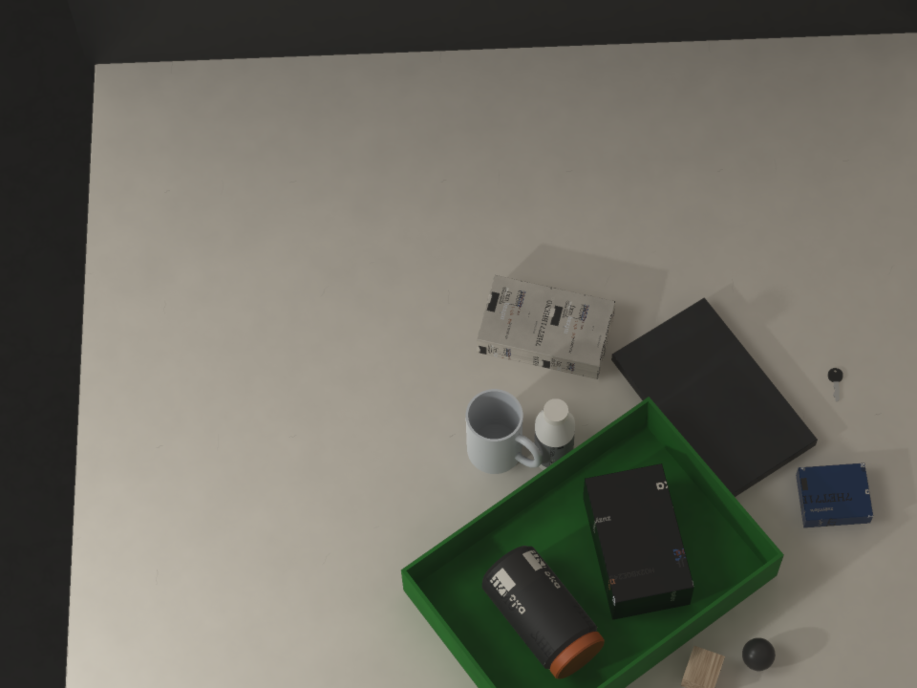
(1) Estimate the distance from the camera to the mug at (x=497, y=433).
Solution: 2.74 meters.
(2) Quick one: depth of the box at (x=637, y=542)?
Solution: 2.60 meters.
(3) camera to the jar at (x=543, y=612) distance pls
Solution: 2.55 meters.
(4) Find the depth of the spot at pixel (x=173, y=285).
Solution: 2.84 meters.
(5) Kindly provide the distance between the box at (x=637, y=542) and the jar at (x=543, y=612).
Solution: 0.15 meters.
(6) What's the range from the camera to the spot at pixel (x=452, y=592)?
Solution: 2.65 meters.
